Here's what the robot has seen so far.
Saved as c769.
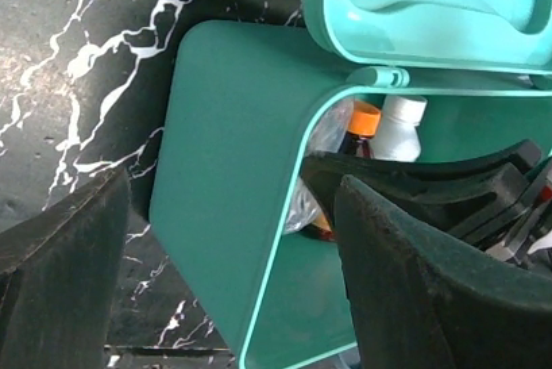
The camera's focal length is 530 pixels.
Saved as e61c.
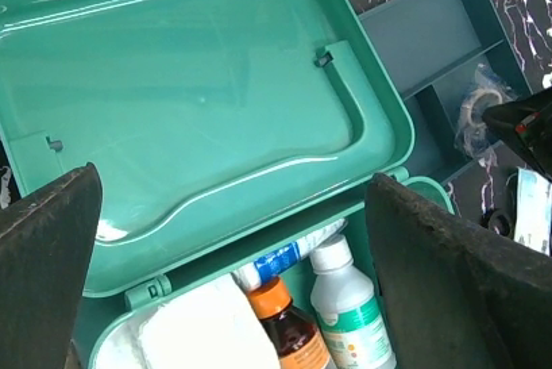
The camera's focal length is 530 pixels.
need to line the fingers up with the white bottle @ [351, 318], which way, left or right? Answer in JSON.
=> {"answer": "right"}
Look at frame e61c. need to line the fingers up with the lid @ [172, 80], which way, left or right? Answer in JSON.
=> {"answer": "left"}
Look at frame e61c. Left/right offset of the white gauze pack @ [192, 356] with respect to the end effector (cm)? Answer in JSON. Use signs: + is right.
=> {"right_cm": -2.2}
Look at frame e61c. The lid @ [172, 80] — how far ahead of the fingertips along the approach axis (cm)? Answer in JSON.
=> {"answer_cm": 12.4}
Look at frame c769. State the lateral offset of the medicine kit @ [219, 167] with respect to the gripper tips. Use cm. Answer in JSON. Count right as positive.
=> {"right_cm": -0.7}
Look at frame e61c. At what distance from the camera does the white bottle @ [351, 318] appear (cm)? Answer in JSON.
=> {"answer_cm": 35.8}
